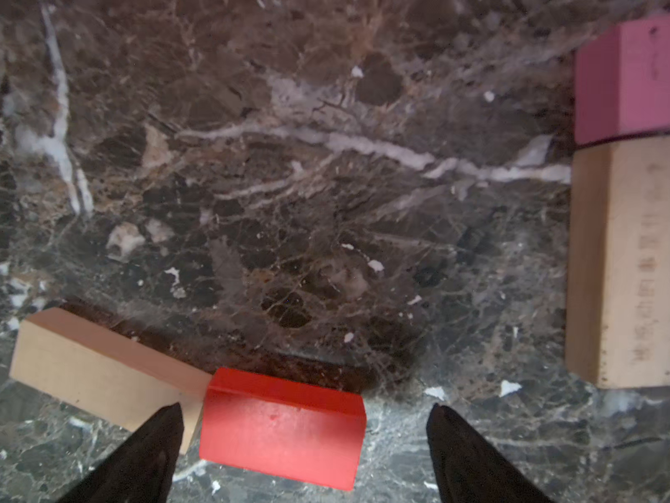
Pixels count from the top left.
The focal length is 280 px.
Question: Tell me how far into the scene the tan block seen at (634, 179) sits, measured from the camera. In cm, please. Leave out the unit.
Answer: 8.6

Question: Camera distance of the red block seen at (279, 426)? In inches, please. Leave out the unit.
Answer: 4.1

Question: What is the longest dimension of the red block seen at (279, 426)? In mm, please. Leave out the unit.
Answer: 60

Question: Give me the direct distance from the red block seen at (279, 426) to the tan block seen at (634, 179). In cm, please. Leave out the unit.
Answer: 13.8

